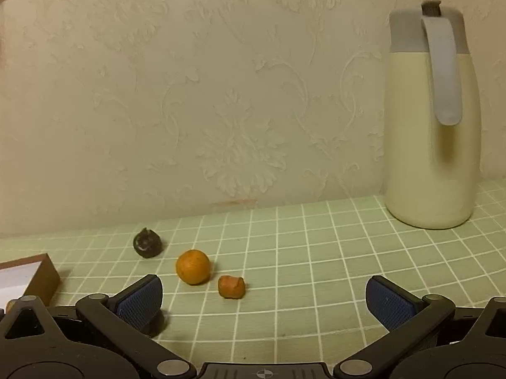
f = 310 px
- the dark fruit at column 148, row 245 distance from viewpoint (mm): 396
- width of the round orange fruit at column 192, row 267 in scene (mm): 39
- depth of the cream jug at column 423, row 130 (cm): 30.6
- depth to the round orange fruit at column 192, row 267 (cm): 32.5
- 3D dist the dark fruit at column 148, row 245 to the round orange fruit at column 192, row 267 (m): 0.107
